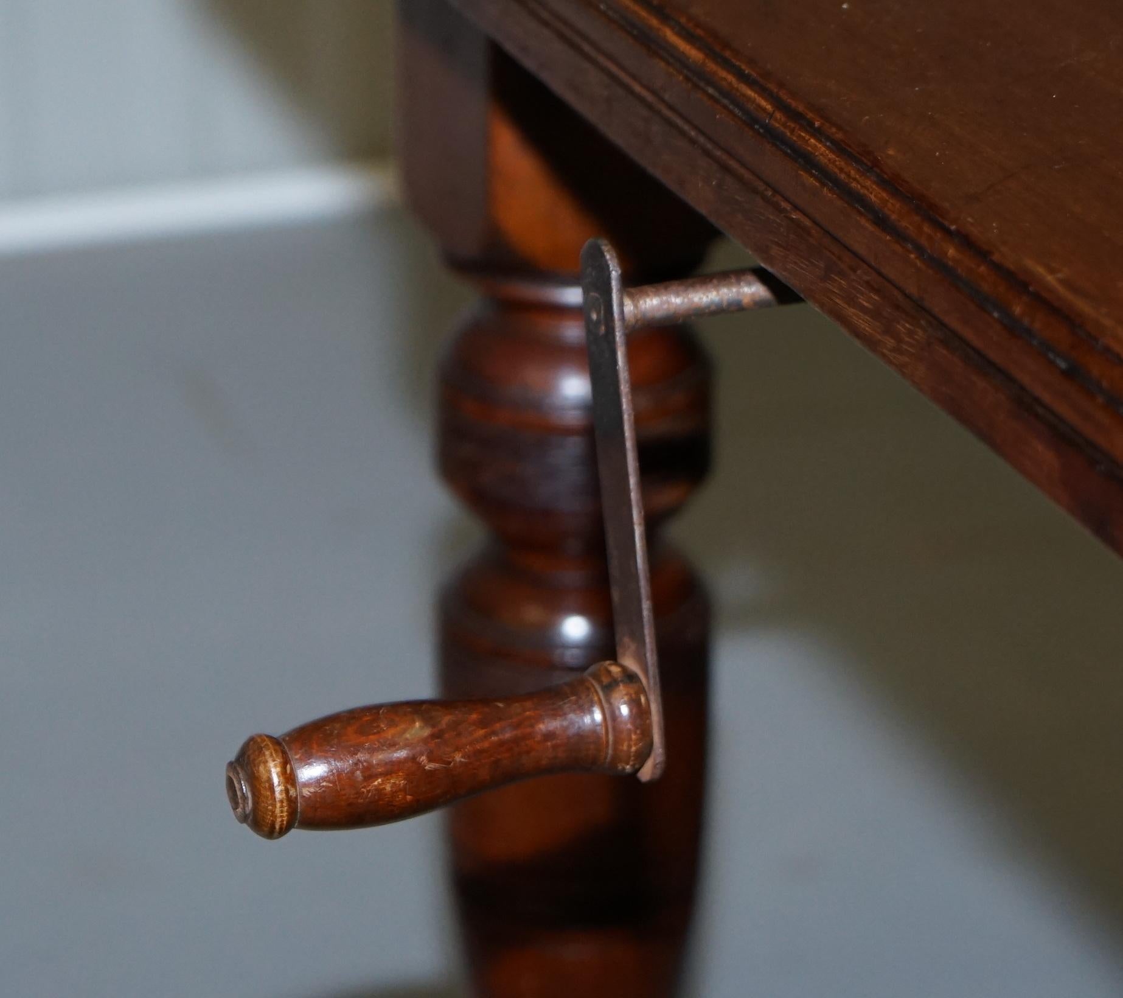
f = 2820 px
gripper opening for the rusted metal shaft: 1.0 cm
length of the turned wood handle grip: 10.5 cm
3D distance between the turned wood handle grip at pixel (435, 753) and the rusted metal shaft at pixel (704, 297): 13.5 cm
